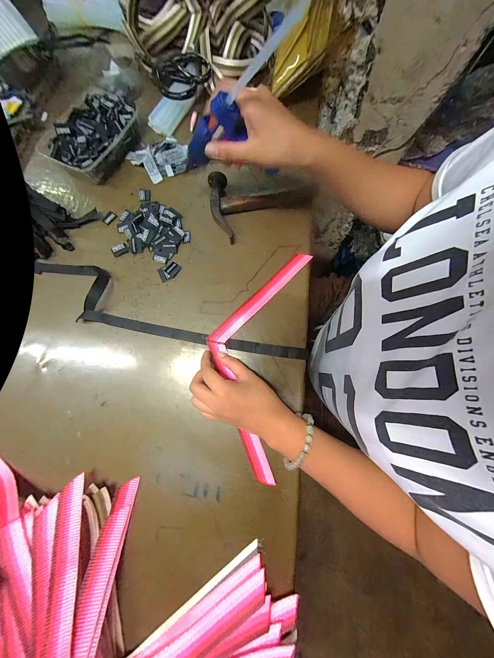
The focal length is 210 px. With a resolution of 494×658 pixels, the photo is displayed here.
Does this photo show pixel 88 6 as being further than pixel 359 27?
Yes

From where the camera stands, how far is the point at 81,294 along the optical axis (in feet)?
1.117

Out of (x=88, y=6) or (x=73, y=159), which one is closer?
(x=73, y=159)

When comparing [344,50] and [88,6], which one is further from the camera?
[88,6]

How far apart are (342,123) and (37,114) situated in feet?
2.037

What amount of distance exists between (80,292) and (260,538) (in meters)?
0.440

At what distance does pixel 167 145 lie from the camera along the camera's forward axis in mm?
387

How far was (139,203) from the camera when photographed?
0.376 m

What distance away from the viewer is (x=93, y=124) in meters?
0.387

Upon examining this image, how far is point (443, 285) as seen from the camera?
0.162 metres

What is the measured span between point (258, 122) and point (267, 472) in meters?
0.423

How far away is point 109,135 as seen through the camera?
373mm

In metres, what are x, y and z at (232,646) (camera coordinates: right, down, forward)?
(-0.016, 0.342, 0.225)

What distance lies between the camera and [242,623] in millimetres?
232

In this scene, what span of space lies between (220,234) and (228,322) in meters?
0.160

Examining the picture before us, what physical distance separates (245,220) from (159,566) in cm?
50.6

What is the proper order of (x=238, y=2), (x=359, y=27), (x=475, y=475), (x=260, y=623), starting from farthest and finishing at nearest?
(x=238, y=2) → (x=359, y=27) → (x=260, y=623) → (x=475, y=475)

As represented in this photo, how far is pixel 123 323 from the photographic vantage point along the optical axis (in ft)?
1.069

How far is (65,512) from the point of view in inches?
9.71

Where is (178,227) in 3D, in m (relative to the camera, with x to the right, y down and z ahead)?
(-0.117, -0.172, 0.356)

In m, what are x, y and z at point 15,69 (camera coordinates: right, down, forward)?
(-0.440, -0.493, 0.398)

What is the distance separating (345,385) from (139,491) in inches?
11.63

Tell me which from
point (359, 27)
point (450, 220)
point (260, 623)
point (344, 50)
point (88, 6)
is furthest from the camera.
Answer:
point (88, 6)
